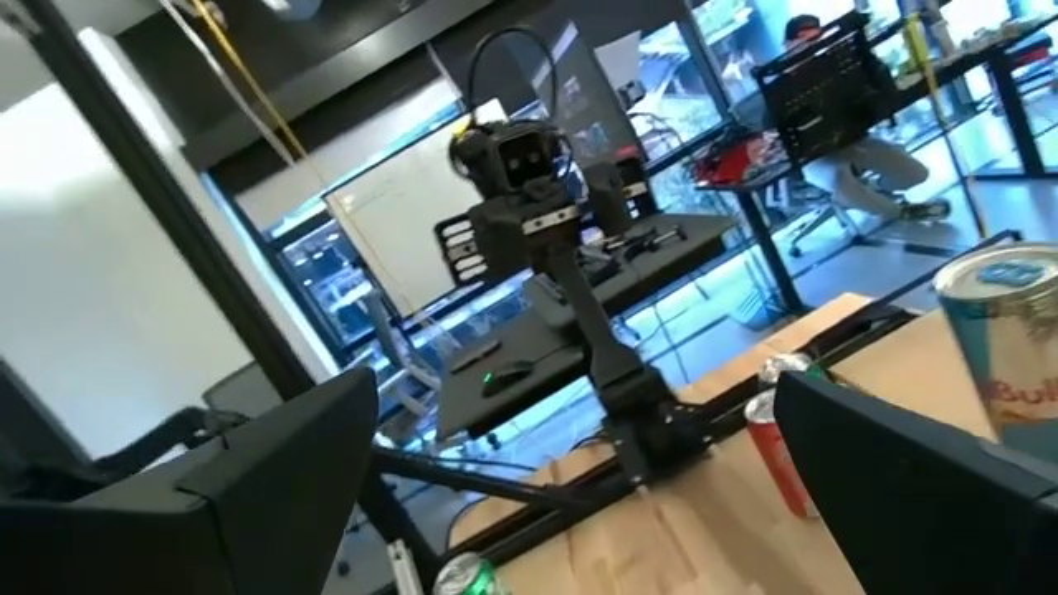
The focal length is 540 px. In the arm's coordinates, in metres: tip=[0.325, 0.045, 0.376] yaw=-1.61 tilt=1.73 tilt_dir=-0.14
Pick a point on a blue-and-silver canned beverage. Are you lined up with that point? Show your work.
Blue-and-silver canned beverage: pixel (997, 286)
Going straight down, the gripper lands: below the picture
Error right in the picture ≈ 0.179 m
Error up in the picture ≈ 0.144 m
Picture right, in the arm's axes = (cos(yaw), sin(yaw)) = (cos(-1.61), sin(-1.61)) = (-0.039, -0.999)
Picture up, in the arm's axes = (-sin(yaw), cos(yaw)) = (0.999, -0.039)
Move = error right × picture right + error up × picture up = 0.179 × (-0.039, -0.999) + 0.144 × (0.999, -0.039) = (0.137, -0.184) m
Target = tip + move = (0.325, 0.045) + (0.137, -0.184) = (0.462, -0.139) m
Length of the move = √(0.137² + (-0.184)²) = 0.229 m
Lined up (within 0.02 m)? 0.229 ≥ 0.02, so no
